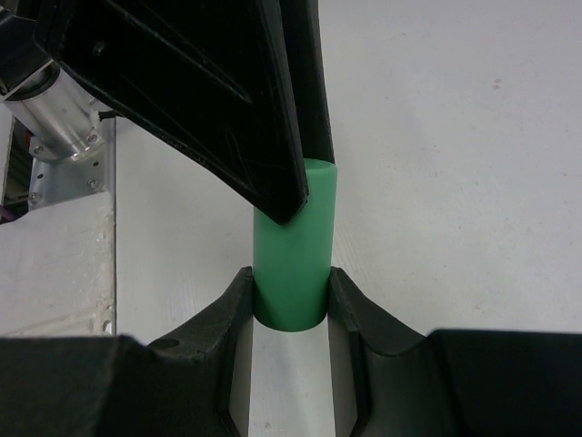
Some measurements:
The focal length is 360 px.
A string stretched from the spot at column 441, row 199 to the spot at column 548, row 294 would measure 0.125 m.
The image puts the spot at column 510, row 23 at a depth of 0.502 m.
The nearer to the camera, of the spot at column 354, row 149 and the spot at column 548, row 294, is the spot at column 548, row 294.
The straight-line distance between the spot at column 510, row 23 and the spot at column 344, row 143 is 0.332 m.
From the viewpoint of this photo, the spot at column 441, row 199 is 0.360 m away.
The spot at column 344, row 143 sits 0.401 m from the camera.
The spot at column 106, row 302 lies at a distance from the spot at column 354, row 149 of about 0.289 m.
